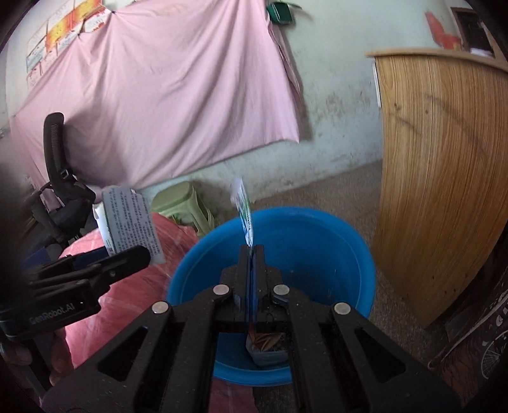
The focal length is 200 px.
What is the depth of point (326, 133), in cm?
110.9
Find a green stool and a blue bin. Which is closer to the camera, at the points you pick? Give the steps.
Green stool: pixel (178, 202), depth ≈ 88.4 cm
Blue bin: pixel (321, 257), depth ≈ 30.7 cm
Compare the depths: 30.7 < 88.4
Closer to the camera: blue bin
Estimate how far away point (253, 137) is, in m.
1.03
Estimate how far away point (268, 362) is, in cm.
28.6
